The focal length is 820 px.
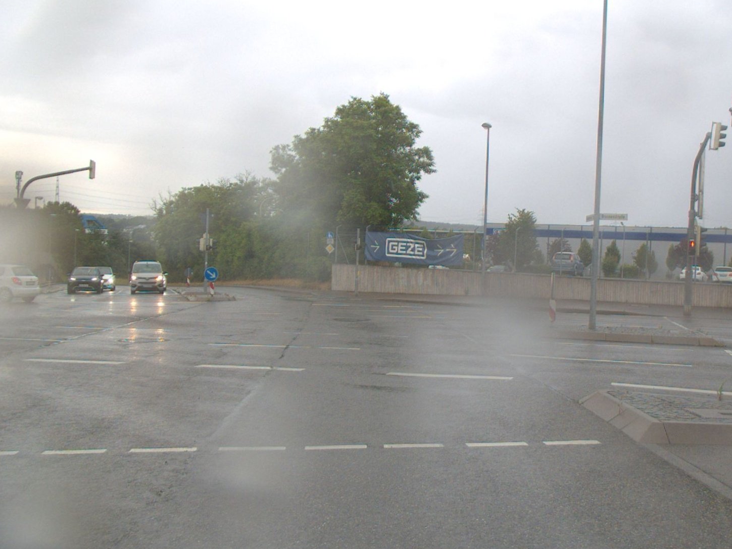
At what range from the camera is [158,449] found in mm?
6964

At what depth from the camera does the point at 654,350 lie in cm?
1602

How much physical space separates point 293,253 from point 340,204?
490 inches

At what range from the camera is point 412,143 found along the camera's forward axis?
52.1m

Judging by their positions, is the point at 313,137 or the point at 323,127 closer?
the point at 323,127

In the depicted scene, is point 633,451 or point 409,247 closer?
point 633,451

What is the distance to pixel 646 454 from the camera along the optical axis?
6.72 metres

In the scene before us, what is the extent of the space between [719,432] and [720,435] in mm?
36

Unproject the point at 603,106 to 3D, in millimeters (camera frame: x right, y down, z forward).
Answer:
(5767, -3882, 19450)

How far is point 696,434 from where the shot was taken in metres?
7.22

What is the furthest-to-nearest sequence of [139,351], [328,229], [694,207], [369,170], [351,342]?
[328,229], [369,170], [694,207], [351,342], [139,351]

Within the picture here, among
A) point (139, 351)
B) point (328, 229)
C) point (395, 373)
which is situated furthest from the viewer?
point (328, 229)

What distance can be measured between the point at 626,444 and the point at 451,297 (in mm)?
31565

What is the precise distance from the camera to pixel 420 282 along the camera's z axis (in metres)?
42.3

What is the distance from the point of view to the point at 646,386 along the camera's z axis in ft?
34.8

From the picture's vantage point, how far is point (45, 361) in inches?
530

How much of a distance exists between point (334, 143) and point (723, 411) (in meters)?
42.9

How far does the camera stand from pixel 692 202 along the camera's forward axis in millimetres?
30548

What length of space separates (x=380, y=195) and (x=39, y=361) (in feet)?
124

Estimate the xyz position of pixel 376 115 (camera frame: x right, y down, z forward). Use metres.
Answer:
(0.65, -9.11, 49.12)

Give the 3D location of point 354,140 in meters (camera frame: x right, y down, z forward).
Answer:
(-0.64, -7.32, 46.83)

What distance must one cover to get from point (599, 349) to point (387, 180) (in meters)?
32.6

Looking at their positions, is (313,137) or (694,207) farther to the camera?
(313,137)
